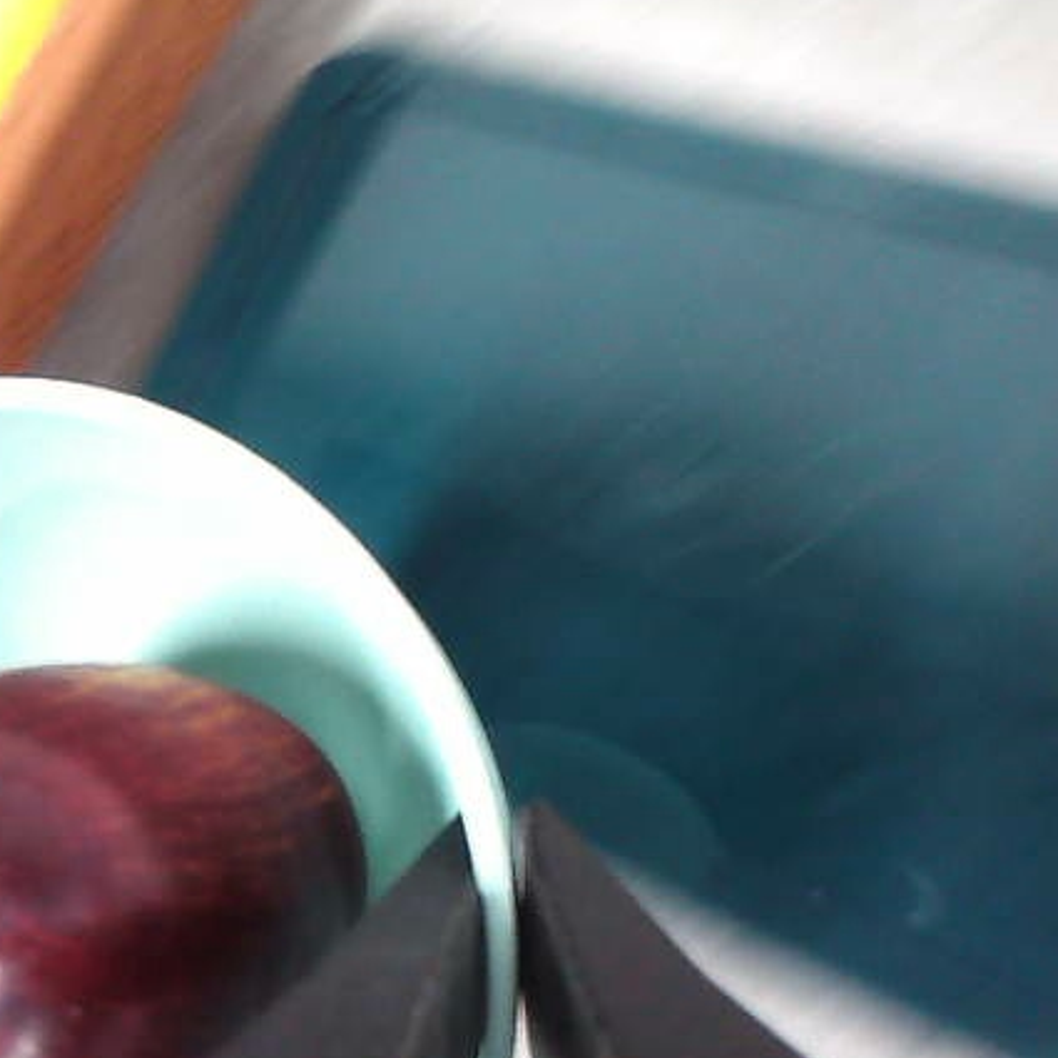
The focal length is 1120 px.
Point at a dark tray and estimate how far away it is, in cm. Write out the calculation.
Location: (820, 501)
Edges: (667, 881), (839, 161)
Span in the image = sqrt((839 - 667)**2 + (881 - 161)**2) = 740 px
True span ~ 16.0 cm
Distance = focal length * true span / span in the image = 1120 * 16.0 / 740 = 24.2 cm
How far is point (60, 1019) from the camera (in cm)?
11.1
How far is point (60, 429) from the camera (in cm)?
12.8
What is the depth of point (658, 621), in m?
0.234
